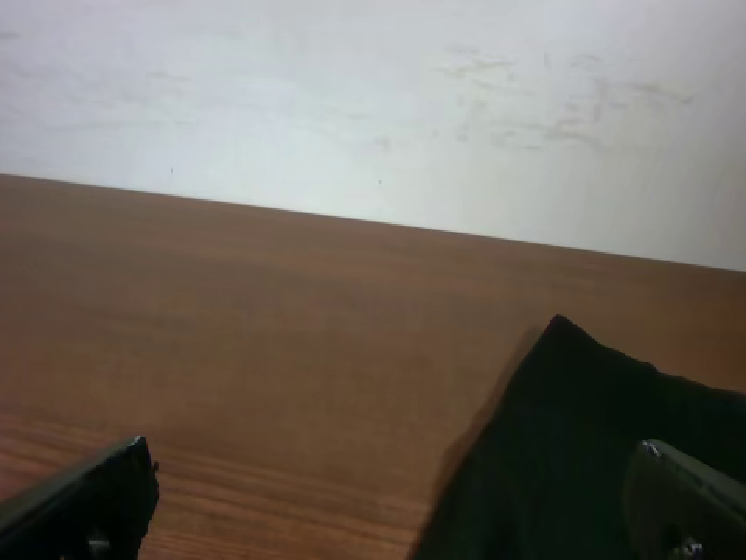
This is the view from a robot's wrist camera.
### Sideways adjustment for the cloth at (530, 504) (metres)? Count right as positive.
0.076

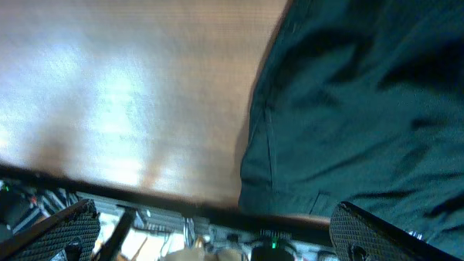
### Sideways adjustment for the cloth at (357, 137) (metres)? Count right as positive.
0.131

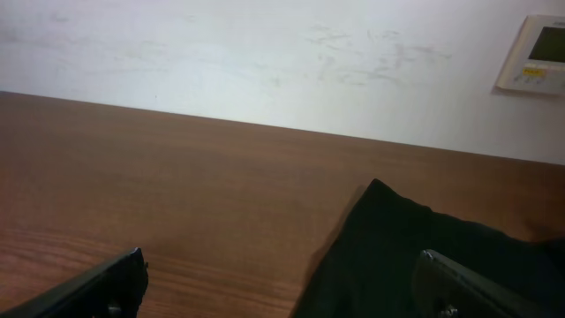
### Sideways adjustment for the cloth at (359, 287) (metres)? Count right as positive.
0.076

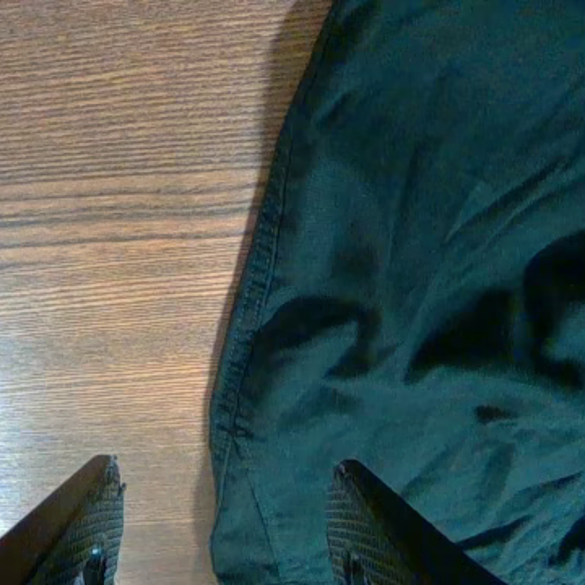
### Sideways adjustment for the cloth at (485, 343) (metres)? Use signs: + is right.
0.110

